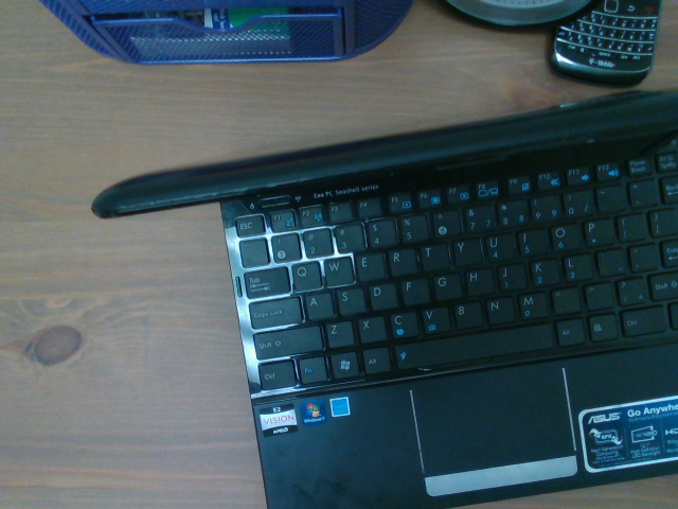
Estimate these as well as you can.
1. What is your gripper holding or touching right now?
No gripper is visible in the view, and nothing is seen being held.
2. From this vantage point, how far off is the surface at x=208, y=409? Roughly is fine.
Approx. 369 mm
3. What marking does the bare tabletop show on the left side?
Wood grain with a dark knot
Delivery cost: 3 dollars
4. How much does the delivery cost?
3 dollars
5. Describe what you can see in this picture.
An open black ASUS laptop sits on a wooden table, with a blue mesh container, a dark phone and part of a round object near the top edge.
